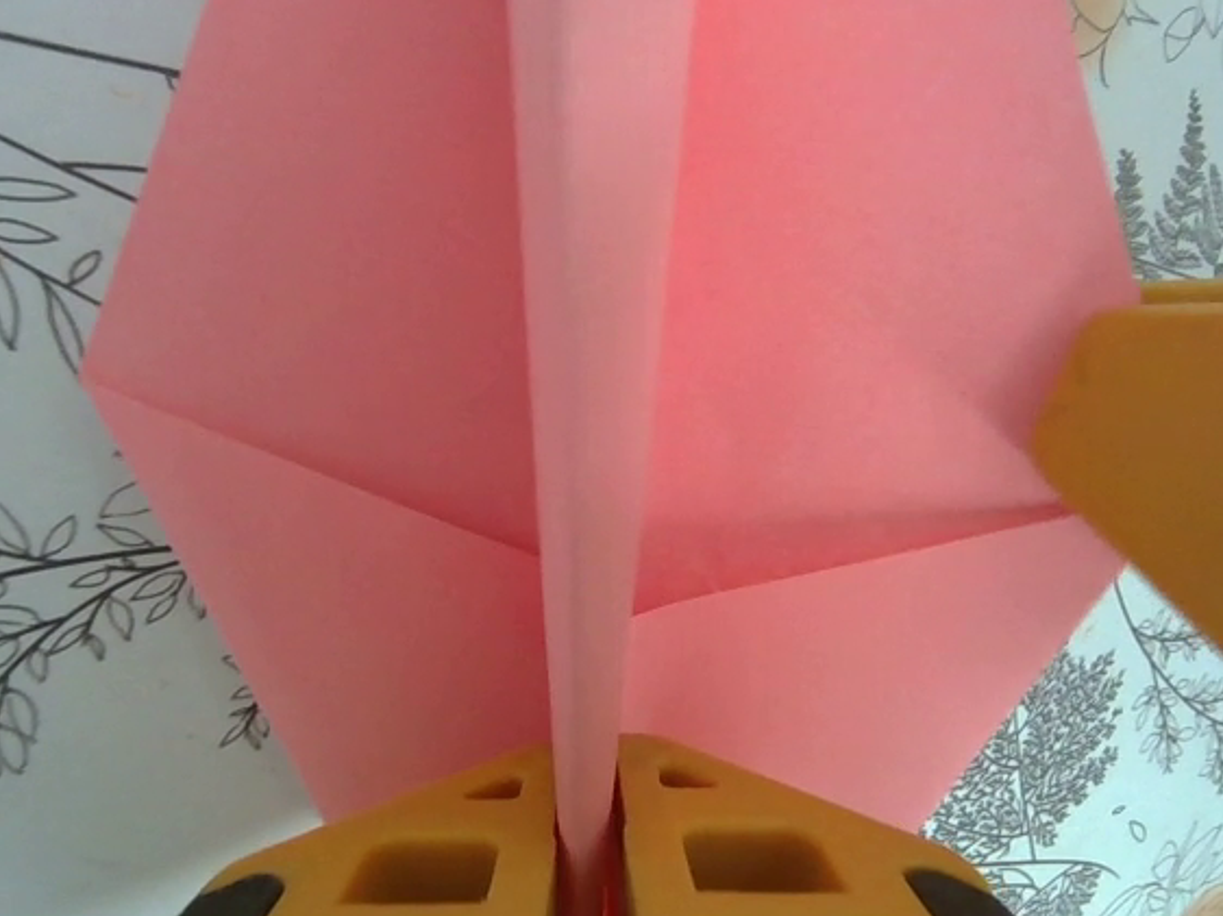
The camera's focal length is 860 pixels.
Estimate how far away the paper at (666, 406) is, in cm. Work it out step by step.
Actual size ≈ 9.1 cm
Edge pixels: (101, 406), (1036, 406)
Apparent size = 1036 - 101 = 935 px
Depth = focal length × actual size / apparent size = 860 × 9.1 / 935 = 8.4 cm
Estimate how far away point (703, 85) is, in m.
0.081
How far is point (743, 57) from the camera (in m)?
0.081
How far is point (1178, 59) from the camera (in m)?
0.138
